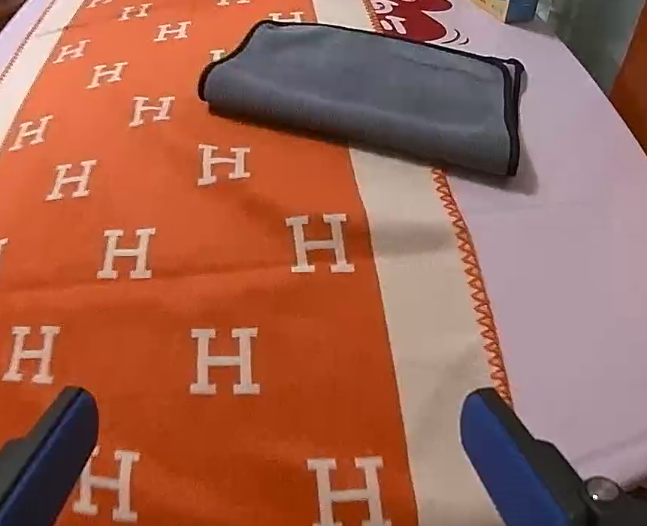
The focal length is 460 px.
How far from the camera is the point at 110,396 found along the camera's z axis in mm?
273

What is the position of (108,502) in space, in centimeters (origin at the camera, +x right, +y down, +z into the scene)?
(-13.0, 15.0, 23.5)

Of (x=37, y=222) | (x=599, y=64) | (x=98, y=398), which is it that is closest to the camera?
(x=98, y=398)

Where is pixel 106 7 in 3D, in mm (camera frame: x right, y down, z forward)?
(-337, -412, 592)

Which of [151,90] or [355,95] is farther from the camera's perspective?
[151,90]

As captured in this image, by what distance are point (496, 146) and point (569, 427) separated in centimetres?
22.9

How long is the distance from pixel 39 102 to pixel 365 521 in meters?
0.551

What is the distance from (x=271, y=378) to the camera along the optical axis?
0.283m

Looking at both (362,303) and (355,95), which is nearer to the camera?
(362,303)

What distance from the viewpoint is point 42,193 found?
1.223 ft

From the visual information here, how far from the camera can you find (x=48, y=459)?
78 mm

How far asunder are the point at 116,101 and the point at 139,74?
53 millimetres

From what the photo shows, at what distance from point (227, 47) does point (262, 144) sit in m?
0.187

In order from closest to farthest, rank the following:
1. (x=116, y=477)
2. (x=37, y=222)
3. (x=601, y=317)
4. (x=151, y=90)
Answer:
1. (x=116, y=477)
2. (x=601, y=317)
3. (x=37, y=222)
4. (x=151, y=90)

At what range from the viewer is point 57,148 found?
1.335 feet

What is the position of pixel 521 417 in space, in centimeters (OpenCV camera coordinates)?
(13.0, 9.9, 26.7)

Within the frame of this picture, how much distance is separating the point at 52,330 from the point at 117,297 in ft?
0.193

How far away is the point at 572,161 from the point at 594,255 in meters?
0.108

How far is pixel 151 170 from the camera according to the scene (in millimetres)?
383

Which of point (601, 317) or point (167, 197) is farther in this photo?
point (167, 197)

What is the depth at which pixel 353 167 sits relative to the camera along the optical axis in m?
0.379

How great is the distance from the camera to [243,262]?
1.082 ft

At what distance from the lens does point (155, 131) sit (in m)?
0.412
